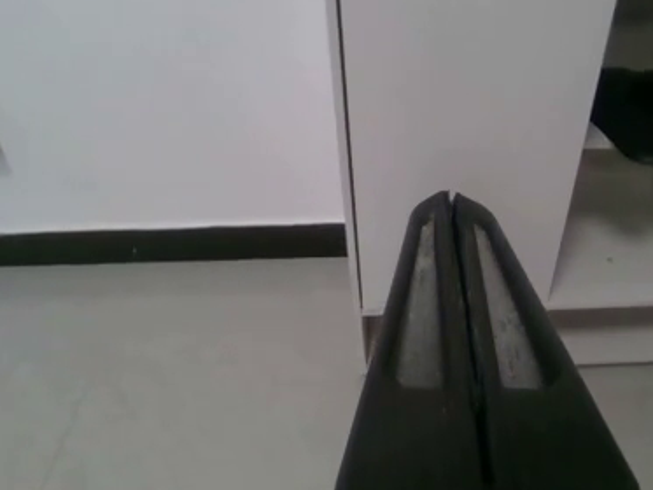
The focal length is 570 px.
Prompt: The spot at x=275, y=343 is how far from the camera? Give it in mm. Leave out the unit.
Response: 892

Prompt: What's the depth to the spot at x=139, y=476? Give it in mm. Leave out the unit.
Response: 769

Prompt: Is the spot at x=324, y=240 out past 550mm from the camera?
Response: yes

